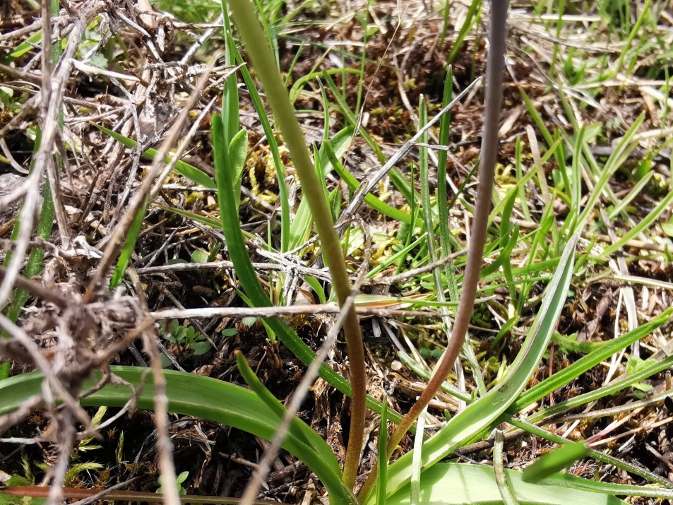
Query: Could you figure out which of the thin dry stick at (150, 183) and the point at (516, 384) is farther away?
Result: The point at (516, 384)
Query: Give me the depth of the broad green leaf at (181, 402). Give it in inches.
Result: 8.5 inches
Query: From where the camera stands, is the point at (532, 499) or the point at (192, 455) closer?
Result: The point at (532, 499)
Query: I'm checking: the point at (551, 496) further than 6.3 inches from the camera?
Result: Yes
Query: What's the as-the-crow-flies distance from the broad green leaf at (181, 402) to the thin dry stick at (150, 183)? Give it in inches.
Result: 2.3 inches
